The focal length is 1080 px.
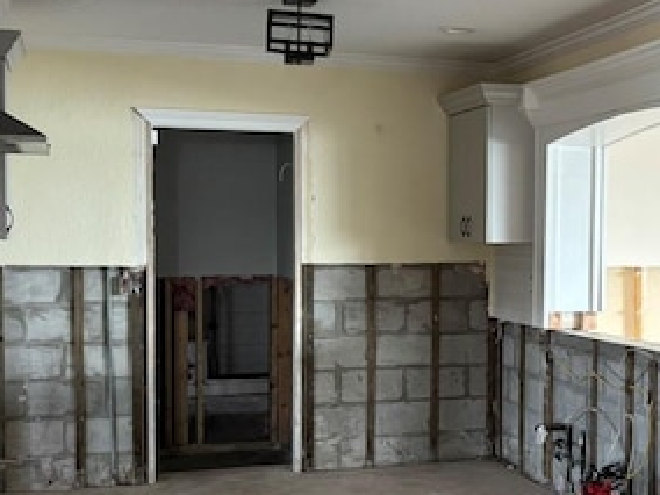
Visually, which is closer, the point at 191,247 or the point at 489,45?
the point at 489,45

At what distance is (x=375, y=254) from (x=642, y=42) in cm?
249

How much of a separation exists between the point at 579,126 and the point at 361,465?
2.72 m

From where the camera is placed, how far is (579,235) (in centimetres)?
622

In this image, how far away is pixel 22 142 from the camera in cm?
430

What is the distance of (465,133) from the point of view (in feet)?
22.3

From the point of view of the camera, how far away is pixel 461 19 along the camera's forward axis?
18.5ft

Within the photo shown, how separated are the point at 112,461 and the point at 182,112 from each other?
2.17 m

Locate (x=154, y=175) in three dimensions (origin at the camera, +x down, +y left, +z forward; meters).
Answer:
(-0.48, 1.16, 7.55)

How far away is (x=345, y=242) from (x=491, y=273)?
1.00 metres

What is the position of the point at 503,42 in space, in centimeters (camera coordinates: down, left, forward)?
(-120, -102, 632)

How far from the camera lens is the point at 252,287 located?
9959mm

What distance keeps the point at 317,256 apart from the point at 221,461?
176 centimetres

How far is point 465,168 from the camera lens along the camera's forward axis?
6.79 metres

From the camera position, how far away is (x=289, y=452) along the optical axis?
307 inches

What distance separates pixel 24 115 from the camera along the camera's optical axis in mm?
6611

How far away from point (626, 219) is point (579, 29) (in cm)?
146

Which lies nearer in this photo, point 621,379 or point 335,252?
point 621,379

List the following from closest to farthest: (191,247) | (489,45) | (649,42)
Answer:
(649,42) < (489,45) < (191,247)

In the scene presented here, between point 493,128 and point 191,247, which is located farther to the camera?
point 191,247

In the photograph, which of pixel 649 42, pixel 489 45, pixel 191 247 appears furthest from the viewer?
pixel 191 247

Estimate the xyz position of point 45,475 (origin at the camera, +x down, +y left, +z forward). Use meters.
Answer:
(1.38, 1.69, 6.75)

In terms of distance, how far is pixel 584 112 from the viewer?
573 centimetres
